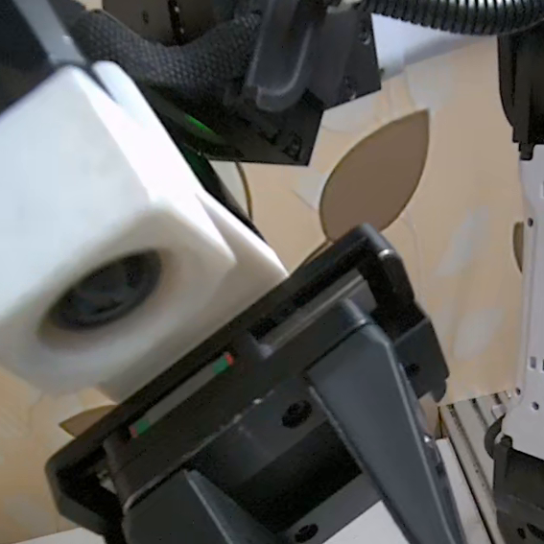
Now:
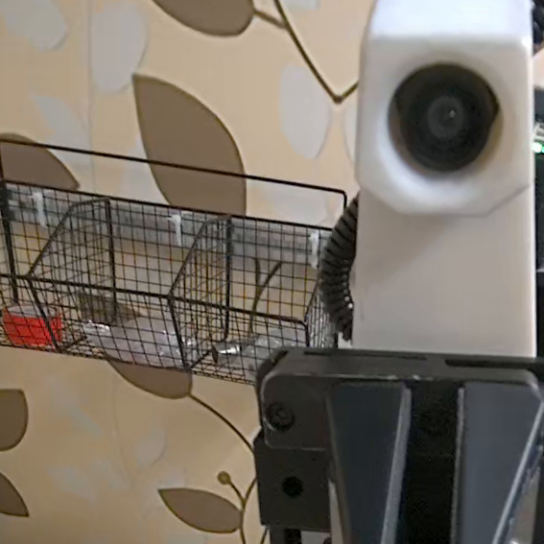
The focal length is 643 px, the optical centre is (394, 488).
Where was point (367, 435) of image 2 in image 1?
moved
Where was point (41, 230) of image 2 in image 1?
out of view
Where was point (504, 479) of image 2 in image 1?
moved
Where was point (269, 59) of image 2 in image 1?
out of view
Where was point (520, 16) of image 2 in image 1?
out of view
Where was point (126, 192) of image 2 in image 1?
out of view
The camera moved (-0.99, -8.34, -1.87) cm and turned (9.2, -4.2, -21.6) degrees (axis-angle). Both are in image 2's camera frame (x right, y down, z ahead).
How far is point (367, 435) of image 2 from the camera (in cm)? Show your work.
Match in image 1: it moved, so can't triangulate
Estimated depth ≈ 14.3 cm
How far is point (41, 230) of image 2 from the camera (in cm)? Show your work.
Match in image 1: out of view, so can't triangulate
Estimated depth ≈ 66.8 cm
